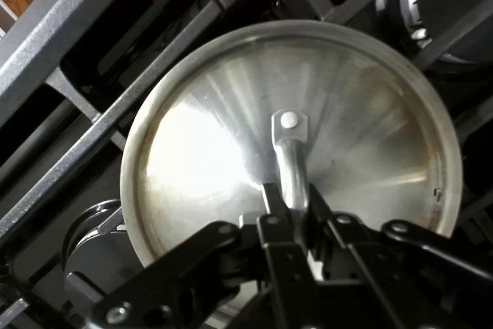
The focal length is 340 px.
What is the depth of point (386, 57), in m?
0.171
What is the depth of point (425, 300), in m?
0.078
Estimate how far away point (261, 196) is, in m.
0.175
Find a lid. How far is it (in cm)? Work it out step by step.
Position in the image: (306, 67)
Edges: (124, 152), (449, 119)
Apparent size = √((449 − 124)² + (152 − 119)²) = 327 px
Physical size ≈ 17.2 cm
Depth = focal length × physical size / apparent size = 340 × 17.2 / 327 = 17.9 cm
